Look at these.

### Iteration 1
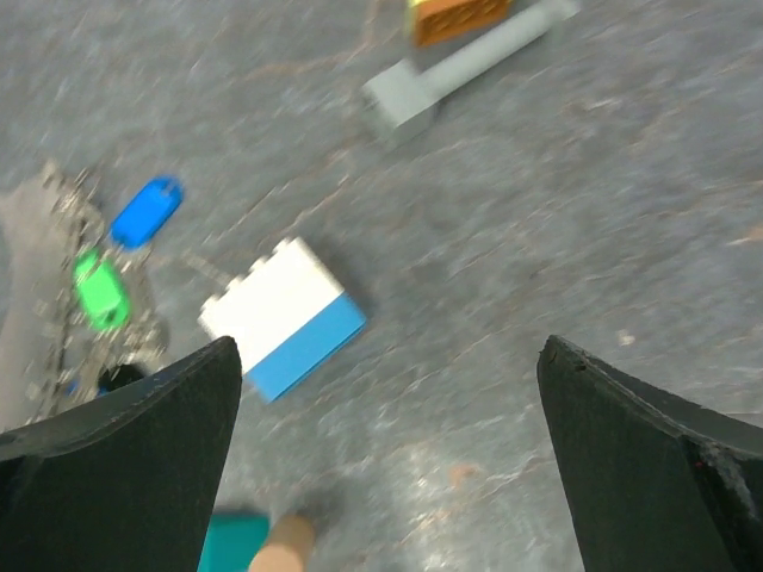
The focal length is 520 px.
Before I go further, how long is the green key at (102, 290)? I'd say 49 mm.
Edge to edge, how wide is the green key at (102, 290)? Probably around 26 mm.

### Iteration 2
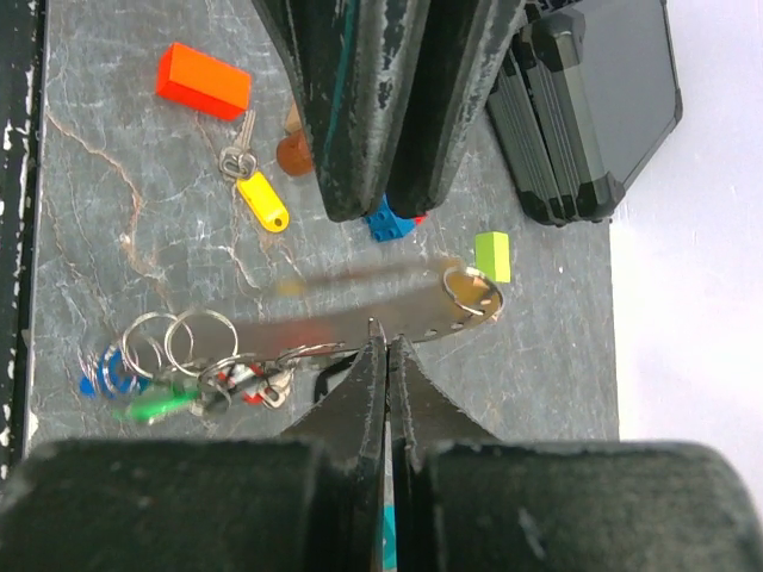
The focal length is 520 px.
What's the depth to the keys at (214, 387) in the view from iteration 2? About 325 mm from the camera.
